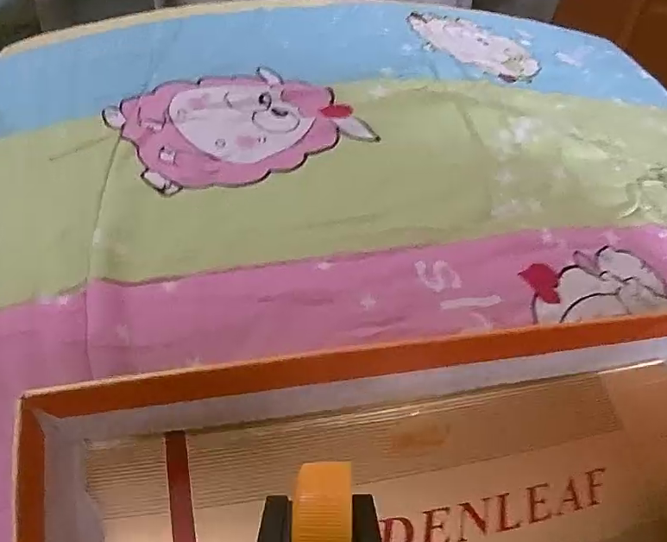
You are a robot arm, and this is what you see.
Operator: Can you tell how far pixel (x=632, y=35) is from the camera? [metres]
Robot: 0.663 metres
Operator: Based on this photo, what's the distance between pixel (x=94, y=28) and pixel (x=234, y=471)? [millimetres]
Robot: 349 millimetres
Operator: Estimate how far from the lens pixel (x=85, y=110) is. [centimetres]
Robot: 26.2 centimetres
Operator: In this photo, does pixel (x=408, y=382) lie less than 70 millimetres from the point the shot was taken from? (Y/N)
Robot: N
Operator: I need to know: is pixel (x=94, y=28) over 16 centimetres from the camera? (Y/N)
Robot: Y
